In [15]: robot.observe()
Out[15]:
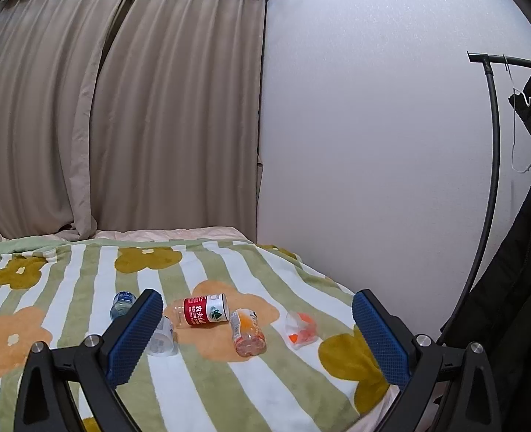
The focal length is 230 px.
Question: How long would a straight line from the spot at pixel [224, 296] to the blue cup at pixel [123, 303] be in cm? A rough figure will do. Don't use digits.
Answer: twenty-two centimetres

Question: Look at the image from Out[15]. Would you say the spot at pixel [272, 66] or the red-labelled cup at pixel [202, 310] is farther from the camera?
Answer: the spot at pixel [272, 66]

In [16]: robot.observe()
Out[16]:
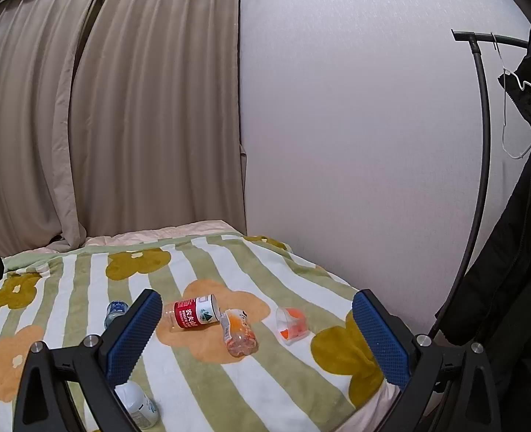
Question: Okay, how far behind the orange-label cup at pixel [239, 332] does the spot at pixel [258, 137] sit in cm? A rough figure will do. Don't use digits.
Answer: seventy-six centimetres

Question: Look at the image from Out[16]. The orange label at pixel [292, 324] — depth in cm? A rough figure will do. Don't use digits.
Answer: forty-two centimetres

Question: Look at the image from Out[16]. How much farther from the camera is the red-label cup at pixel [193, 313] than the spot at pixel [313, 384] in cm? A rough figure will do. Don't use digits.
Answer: thirteen centimetres

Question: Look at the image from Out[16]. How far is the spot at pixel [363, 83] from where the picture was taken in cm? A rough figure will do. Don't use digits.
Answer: fifty-nine centimetres

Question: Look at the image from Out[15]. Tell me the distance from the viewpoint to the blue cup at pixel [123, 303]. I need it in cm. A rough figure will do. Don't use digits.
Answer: thirty-eight centimetres

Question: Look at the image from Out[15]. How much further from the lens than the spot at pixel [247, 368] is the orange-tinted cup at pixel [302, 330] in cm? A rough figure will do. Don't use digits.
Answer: eight centimetres

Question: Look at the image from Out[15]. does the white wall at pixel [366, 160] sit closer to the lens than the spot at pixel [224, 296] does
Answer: no

